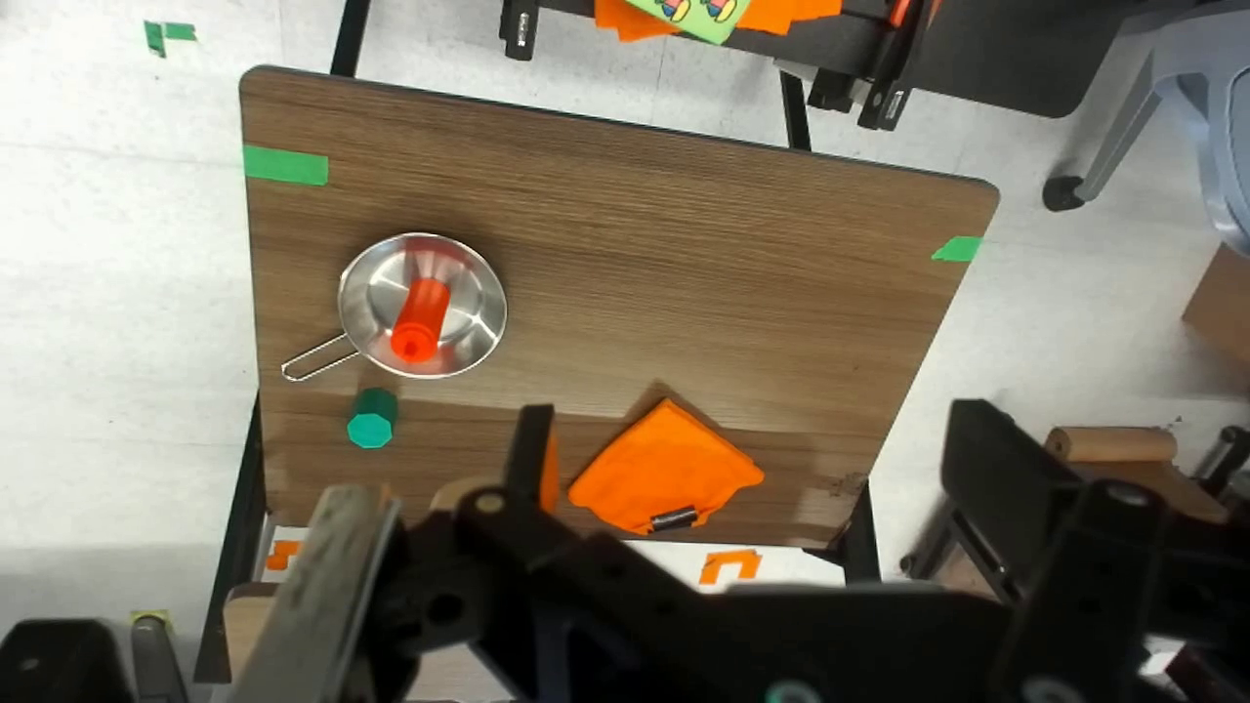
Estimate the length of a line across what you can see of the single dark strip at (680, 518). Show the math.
Physical span ≈ 5.4 cm
Endpoints: (650, 528), (697, 514)
Apparent span = √((697 - 650)² + (528 - 514)²) = 49 px
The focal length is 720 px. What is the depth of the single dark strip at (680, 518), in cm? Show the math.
Depth = focal length × physical span / apparent span = 720 × 5.4 / 49 = 79.3 cm
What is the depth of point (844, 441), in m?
0.770
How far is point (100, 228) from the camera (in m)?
1.212
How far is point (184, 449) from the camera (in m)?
1.489
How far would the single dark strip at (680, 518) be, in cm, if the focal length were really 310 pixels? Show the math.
Depth = focal length × physical span / apparent span = 310 × 5.4 / 49 = 34.2 cm
